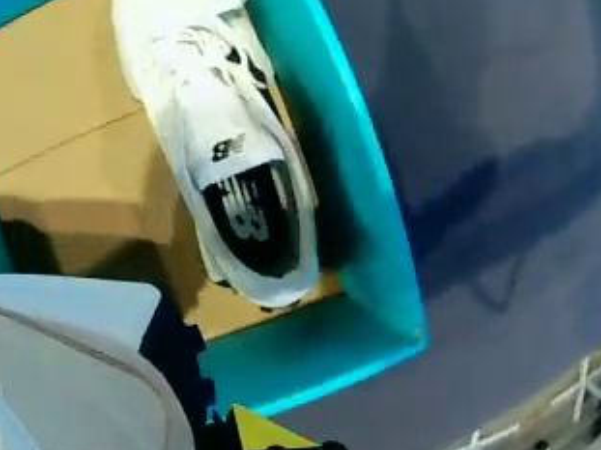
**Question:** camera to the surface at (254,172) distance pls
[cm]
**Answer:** 30.2 centimeters

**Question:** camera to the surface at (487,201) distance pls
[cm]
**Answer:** 39.6 centimeters

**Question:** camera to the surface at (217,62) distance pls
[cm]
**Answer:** 24.5 centimeters

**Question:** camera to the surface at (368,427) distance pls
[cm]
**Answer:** 39.2 centimeters

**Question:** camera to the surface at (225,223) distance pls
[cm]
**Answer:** 28.9 centimeters

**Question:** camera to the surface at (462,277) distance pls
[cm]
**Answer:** 39.7 centimeters

